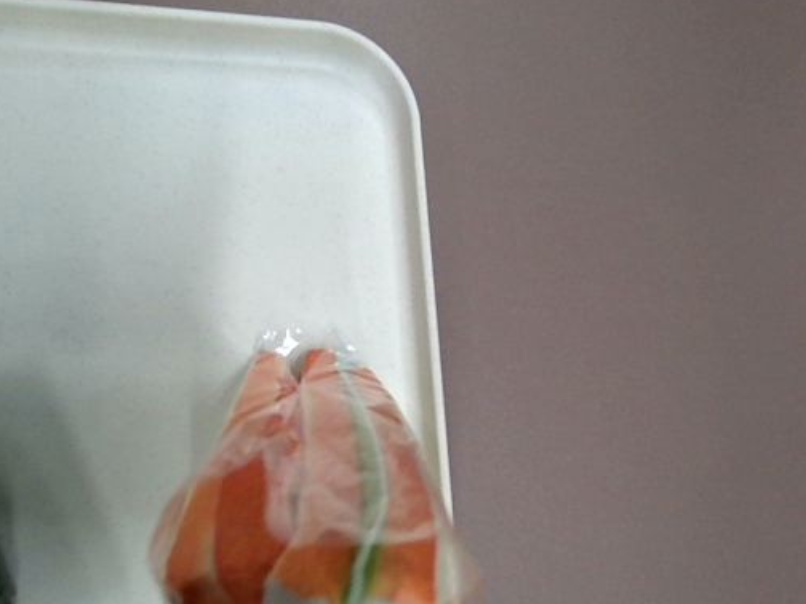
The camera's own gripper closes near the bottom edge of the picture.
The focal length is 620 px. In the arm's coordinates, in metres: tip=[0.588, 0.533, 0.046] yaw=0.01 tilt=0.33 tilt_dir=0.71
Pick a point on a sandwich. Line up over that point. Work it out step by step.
Sandwich: pixel (303, 500)
Going straight down, the gripper lands at: (318, 586)
Error right in the image ≈ -0.009 m
Error up in the image ≈ 0.026 m
Image right, in the arm's axes = (cos(yaw), sin(yaw)) = (cos(0.01), sin(0.01)) = (1.000, 0.010)
Image up, in the arm's axes = (-sin(yaw), cos(yaw)) = (-0.010, 1.000)
Move = error right · image right + error up · image up = -0.009 · (1.000, 0.010) + 0.026 · (-0.010, 1.000) = (-0.009, 0.026) m
Goal = tip + move = (0.588, 0.533) + (-0.009, 0.026) = (0.579, 0.559) m
Length of the move = √((-0.009)² + 0.026²) = 0.028 m
Lined up before the move (within 0.02 m)? 0.028 ≥ 0.02, so no
